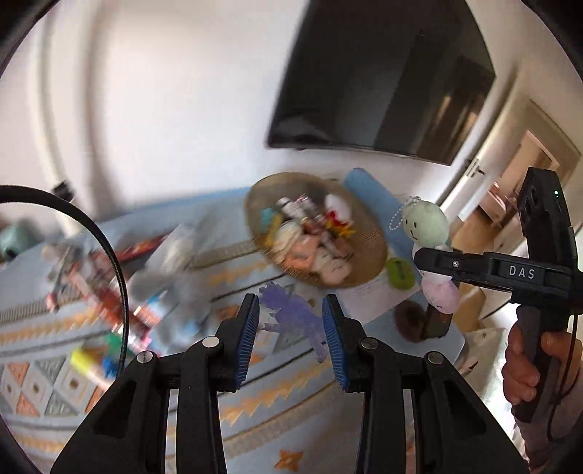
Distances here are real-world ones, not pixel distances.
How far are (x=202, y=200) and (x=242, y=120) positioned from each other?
16.7 centimetres

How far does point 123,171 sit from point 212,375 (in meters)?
0.338

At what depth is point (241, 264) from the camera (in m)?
0.356

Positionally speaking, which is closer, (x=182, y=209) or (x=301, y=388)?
(x=301, y=388)

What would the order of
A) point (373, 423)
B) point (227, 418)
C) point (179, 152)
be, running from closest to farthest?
point (373, 423), point (227, 418), point (179, 152)

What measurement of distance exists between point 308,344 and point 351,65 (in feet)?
1.446

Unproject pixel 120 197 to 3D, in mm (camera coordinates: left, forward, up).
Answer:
(279, 283, 76)

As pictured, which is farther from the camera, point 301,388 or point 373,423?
point 301,388

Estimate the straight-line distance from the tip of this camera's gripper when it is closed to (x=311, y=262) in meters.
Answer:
0.231

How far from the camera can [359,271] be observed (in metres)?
0.376

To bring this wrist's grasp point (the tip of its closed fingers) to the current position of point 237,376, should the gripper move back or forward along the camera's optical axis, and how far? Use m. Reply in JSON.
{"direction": "back", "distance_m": 0.063}

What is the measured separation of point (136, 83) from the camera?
0.177 m

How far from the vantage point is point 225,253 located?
14.07 inches

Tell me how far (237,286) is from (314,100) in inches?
12.31

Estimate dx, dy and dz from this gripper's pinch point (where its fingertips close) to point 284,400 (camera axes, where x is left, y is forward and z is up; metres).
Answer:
(0.009, 0.111, -0.171)

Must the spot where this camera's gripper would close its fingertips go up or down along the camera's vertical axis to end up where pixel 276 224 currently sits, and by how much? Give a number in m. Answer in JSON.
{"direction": "up", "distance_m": 0.068}

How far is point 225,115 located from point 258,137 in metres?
0.084

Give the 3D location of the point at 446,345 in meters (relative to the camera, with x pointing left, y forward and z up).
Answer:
(-0.337, 0.360, -0.221)

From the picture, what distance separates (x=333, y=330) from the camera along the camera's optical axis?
3.58 inches

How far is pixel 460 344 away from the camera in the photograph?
0.369 m

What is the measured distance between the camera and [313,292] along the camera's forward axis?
1.190 ft

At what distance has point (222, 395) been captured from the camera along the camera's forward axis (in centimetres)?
22.6

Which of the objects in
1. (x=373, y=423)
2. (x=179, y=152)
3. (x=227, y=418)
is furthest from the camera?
(x=179, y=152)

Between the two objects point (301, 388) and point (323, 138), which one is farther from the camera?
point (323, 138)

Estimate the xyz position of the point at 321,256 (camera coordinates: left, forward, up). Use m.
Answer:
(-0.051, 0.372, -0.021)

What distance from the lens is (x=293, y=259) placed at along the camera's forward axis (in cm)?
35.3

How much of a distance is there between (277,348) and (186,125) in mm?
351
